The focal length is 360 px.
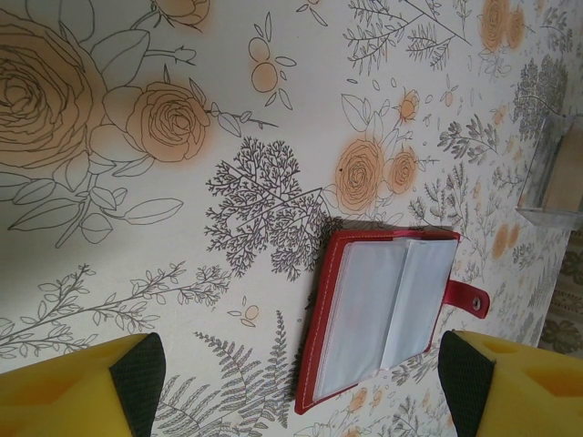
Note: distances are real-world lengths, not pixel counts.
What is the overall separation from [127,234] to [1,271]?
0.034m

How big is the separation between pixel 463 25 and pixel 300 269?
191 mm

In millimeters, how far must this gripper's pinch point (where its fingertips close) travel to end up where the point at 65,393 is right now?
53

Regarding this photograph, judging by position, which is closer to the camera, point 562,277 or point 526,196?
point 526,196

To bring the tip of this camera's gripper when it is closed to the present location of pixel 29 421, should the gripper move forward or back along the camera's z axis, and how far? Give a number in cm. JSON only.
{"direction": "back", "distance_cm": 3.8}

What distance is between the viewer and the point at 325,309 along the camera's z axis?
0.187m

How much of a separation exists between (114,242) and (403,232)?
0.171m

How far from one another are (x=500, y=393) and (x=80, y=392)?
0.078 metres

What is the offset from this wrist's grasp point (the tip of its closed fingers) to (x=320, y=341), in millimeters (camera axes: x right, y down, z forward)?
(12, 32, 97)

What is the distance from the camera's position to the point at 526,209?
401 millimetres

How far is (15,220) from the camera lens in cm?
9.8

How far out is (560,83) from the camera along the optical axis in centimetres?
38.5

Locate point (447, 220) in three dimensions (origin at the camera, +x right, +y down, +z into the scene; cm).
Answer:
(12.0, 0.1, 27.7)

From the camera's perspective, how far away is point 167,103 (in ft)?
0.386

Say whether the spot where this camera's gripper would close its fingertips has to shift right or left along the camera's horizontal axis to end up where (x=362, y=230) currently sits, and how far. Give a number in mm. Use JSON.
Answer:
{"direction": "right", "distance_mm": 36}

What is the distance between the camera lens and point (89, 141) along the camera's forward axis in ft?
0.346

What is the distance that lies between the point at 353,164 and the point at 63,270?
137 mm

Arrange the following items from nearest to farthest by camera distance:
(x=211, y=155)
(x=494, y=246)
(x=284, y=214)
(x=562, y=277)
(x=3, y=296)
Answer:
1. (x=3, y=296)
2. (x=211, y=155)
3. (x=284, y=214)
4. (x=494, y=246)
5. (x=562, y=277)

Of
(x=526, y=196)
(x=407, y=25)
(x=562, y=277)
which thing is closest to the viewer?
(x=407, y=25)

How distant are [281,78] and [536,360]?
0.413ft

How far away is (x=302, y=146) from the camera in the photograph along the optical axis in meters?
0.161

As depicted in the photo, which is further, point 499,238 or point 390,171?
point 499,238

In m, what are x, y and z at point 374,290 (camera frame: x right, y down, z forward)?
(0.048, 0.043, 0.211)

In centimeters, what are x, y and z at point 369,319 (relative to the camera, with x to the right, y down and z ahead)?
(4.5, 6.1, 21.5)

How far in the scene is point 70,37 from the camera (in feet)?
0.317

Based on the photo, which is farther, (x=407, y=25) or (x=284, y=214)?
(x=407, y=25)

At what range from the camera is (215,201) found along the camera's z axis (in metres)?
0.138
